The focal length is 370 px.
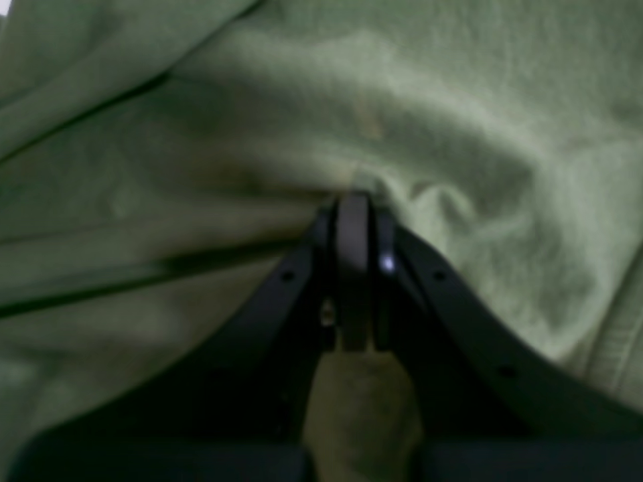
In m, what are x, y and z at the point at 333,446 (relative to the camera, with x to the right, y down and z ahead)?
(0.004, 0.063, 0.113)

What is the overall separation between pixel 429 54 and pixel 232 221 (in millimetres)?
87

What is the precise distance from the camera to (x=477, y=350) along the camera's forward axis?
0.060m

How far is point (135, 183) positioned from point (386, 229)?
0.305ft

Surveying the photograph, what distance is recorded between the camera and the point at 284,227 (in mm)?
124

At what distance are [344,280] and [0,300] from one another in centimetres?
12.6

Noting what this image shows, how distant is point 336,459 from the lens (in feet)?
0.371

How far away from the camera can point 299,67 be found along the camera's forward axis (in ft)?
0.400

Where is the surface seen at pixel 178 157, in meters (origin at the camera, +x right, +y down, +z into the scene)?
(-0.049, -0.029, 0.134)

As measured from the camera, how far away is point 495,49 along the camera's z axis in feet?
0.384

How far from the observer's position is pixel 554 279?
0.104m

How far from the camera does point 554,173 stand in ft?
0.351

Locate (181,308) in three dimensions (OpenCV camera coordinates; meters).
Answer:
(-0.046, 0.023, 0.130)

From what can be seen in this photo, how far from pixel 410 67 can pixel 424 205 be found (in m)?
0.047

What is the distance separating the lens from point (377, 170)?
0.118 m

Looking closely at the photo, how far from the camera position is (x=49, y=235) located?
0.460ft

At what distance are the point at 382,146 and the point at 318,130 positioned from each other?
0.022m

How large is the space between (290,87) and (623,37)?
4.34 inches
